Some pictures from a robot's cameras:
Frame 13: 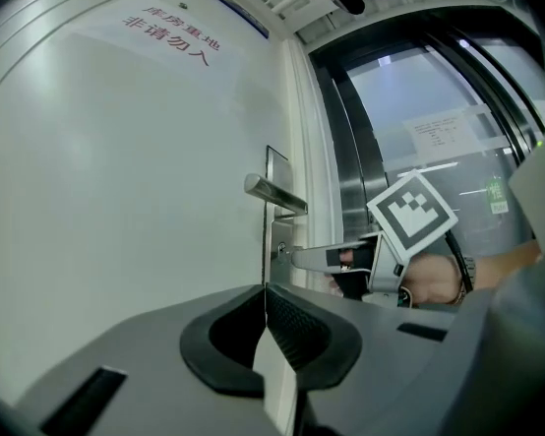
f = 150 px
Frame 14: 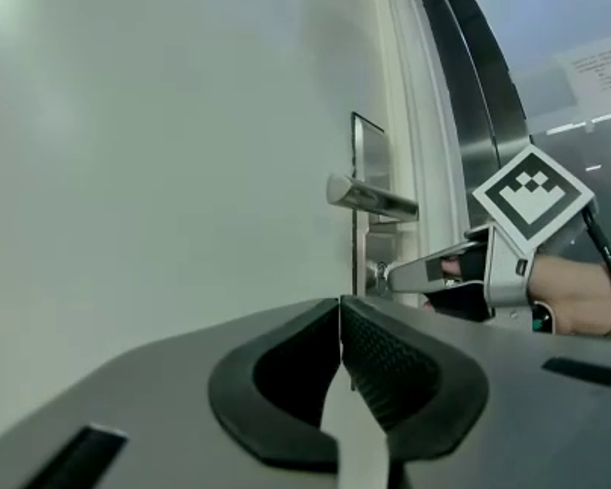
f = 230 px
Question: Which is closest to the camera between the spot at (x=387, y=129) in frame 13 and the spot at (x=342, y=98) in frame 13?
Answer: the spot at (x=387, y=129) in frame 13

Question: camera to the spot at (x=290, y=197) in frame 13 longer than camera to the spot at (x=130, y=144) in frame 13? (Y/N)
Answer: Y

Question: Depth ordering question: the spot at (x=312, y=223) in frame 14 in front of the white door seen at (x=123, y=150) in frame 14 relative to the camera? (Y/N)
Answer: N

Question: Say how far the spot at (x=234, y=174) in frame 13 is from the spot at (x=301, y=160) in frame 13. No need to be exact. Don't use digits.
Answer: nineteen centimetres

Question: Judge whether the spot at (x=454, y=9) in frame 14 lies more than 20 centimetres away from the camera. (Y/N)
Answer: Y

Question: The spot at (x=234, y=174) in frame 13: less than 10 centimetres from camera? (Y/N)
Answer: N

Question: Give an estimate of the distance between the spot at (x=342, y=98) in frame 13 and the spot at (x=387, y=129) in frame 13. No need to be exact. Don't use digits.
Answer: thirty-five centimetres

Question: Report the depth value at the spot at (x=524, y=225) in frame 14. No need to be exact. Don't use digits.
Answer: eleven centimetres

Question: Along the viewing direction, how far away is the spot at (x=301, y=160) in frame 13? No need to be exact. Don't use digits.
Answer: thirty-three centimetres

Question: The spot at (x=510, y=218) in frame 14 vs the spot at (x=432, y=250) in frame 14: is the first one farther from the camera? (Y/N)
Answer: N

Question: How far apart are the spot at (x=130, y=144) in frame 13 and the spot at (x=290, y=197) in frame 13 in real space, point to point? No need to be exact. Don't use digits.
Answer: twenty centimetres

